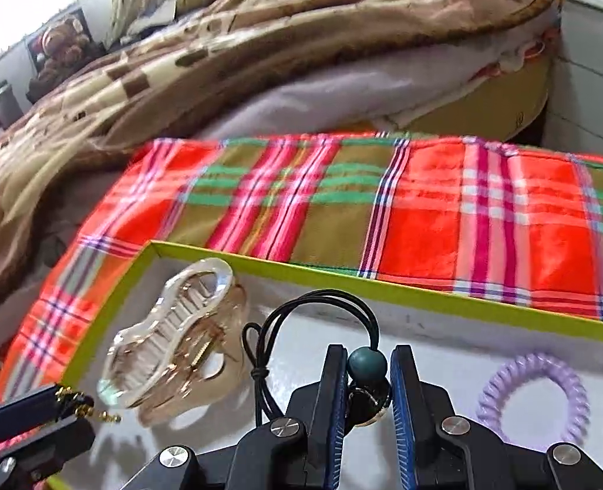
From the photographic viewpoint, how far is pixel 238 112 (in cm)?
45.2

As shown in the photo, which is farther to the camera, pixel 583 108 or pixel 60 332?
pixel 583 108

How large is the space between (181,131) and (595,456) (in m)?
0.515

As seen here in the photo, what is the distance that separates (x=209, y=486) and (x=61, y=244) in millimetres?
485

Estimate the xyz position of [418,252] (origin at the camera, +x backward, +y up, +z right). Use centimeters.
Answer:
(-19.0, -0.4, 6.3)

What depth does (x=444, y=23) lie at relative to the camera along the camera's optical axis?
47.5 cm

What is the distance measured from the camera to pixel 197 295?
173 millimetres

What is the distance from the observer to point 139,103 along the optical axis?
46.3 centimetres

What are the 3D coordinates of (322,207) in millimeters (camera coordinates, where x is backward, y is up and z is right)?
(-228, 24, 13)

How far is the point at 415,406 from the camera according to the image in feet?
0.268

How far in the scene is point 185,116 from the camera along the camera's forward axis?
45.3 cm

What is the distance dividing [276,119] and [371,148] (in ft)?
0.763

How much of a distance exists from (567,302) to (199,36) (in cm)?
104.0

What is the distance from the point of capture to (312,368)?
164 mm

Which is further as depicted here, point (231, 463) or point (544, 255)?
point (544, 255)

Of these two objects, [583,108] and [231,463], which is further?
[583,108]

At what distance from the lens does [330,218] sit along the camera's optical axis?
22.0 cm
